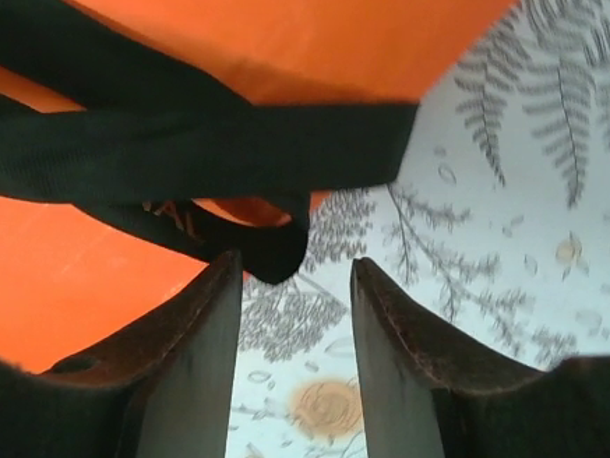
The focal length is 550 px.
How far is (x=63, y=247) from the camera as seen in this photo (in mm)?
174

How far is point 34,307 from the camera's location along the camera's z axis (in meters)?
0.181

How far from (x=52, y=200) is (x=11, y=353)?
0.230 ft

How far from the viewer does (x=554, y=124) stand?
20.2cm

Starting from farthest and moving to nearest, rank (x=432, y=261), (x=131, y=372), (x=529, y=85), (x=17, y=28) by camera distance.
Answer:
(x=432, y=261) > (x=529, y=85) > (x=17, y=28) > (x=131, y=372)

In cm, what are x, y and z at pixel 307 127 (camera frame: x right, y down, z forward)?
(0.1, -3.0, 15.8)

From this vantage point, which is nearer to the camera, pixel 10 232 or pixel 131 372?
pixel 131 372

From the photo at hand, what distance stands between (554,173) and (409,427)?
0.557ft

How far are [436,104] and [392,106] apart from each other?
1.58 inches

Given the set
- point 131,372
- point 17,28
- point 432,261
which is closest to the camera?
point 131,372

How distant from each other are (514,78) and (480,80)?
0.040 ft

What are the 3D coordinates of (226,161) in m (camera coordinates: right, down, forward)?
(-0.022, -0.019, 0.155)

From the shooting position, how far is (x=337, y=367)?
0.232m

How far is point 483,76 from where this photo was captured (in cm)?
19.6

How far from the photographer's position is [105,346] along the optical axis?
0.281ft

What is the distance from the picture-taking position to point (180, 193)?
0.155 metres

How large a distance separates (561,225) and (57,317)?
188 mm

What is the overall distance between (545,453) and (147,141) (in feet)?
0.426

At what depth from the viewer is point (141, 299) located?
183 millimetres

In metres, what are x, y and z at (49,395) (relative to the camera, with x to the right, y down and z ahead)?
(-0.020, 0.013, 0.043)

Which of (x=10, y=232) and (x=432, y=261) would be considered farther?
(x=432, y=261)

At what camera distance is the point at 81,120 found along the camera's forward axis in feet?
0.464

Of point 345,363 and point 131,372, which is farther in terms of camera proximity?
point 345,363
